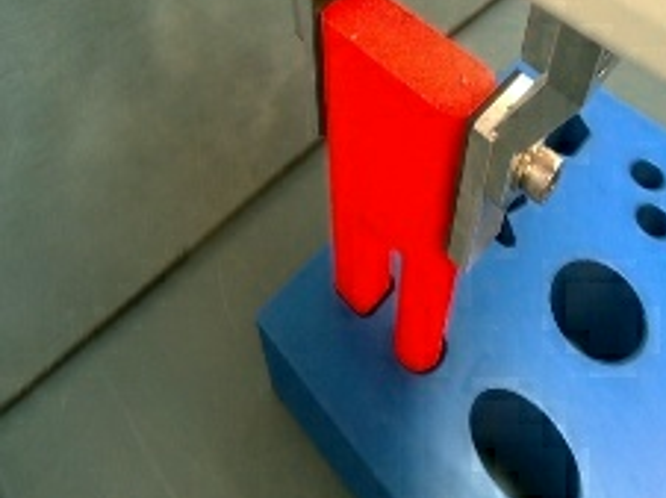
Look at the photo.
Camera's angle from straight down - 40°
